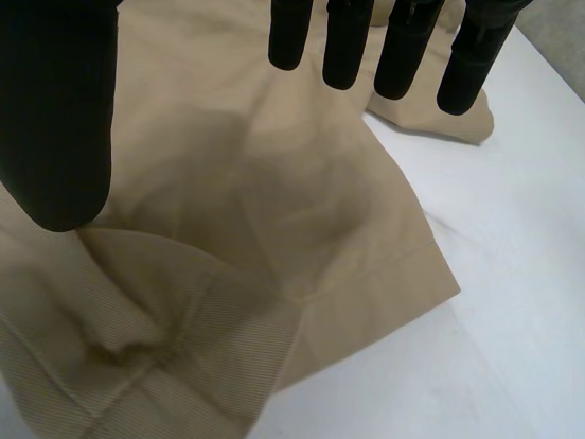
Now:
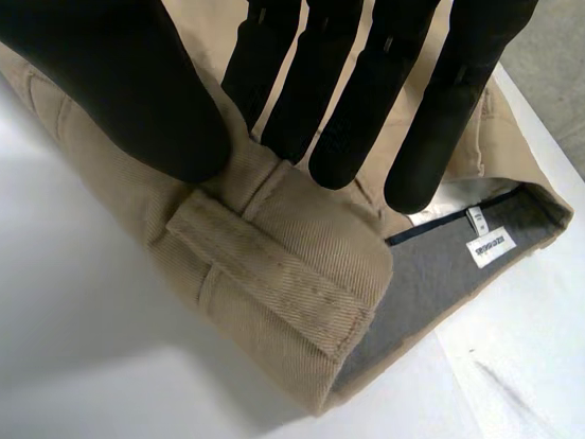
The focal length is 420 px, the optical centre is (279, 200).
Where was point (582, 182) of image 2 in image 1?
[537, 55]
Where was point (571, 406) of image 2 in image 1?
[494, 227]
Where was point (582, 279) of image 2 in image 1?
[520, 137]
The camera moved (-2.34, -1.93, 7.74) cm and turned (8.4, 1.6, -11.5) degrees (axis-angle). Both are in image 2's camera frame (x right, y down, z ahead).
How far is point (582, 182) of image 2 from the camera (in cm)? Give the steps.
Same point in image 1: (537, 55)
Lens distortion: small
Corrected for the turn = (537, 55) rotated by (-8.4, -1.6, 11.5) degrees = (530, 172)
Disparity in x = 530 - 582 = -52 px
Pixels from centre = 530 - 279 = 251 px
Depth = (focal length × move right - pixels from centre × move ahead) / disparity = (420 × (-2.34) - 251 × 7.74) / (-52) = (-982.8 - 1942.74) / (-52) = -2925.54 / (-52) = 56.3 cm
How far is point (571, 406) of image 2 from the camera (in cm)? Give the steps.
Same point in image 1: (494, 227)
Lens distortion: small
Corrected for the turn = (494, 227) rotated by (-8.4, -1.6, 11.5) degrees = (469, 331)
Disparity in x = 469 - 571 = -102 px
Pixels from centre = 469 - 279 = 190 px
Depth = (focal length × move right - pixels from centre × move ahead) / disparity = (420 × (-2.34) - 190 × 7.74) / (-102) = (-982.8 - 1470.6) / (-102) = -2453.4 / (-102) = 24.1 cm
